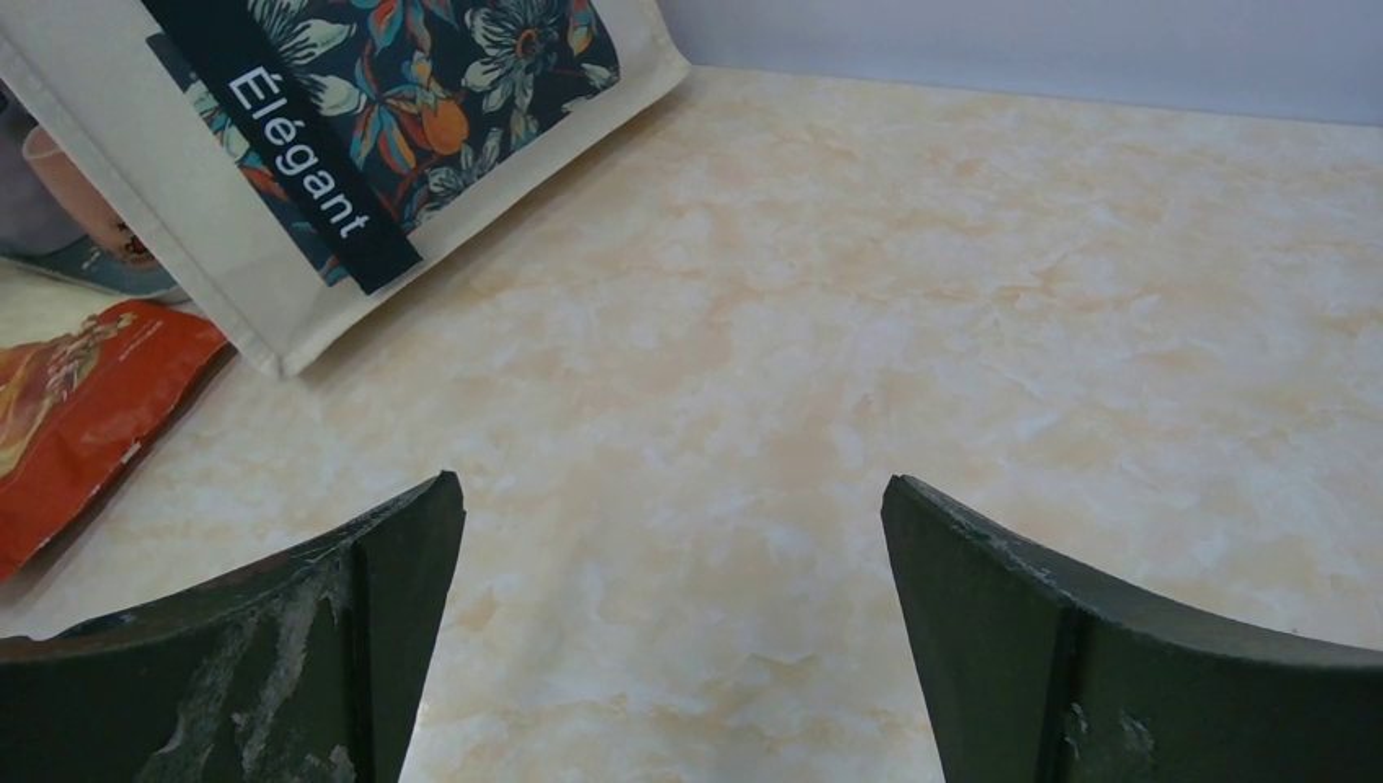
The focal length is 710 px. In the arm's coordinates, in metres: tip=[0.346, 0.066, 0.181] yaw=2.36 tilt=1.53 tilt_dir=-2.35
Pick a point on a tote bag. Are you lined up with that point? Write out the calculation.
Tote bag: at (459, 93)
Going straight down, the gripper lands at: (742, 703)
Error right in the picture: about -0.137 m
Error up in the picture: about 0.305 m
Picture right, in the arm's axes = (cos(yaw), sin(yaw)) = (cos(2.36), sin(2.36)) = (-0.710, 0.704)
Picture up, in the arm's axes = (-sin(yaw), cos(yaw)) = (-0.704, -0.710)
Move = error right * picture right + error up * picture up = -0.137 * (-0.710, 0.704) + 0.305 * (-0.704, -0.710) = (-0.117, -0.313) m
Target = tip + move = (0.346, 0.066) + (-0.117, -0.313) = (0.229, -0.247) m
Length of the move = sqrt((-0.117)^2 + (-0.313)^2) = 0.334 m
Lined up (within 0.02 m)? 0.334 >= 0.02, so no
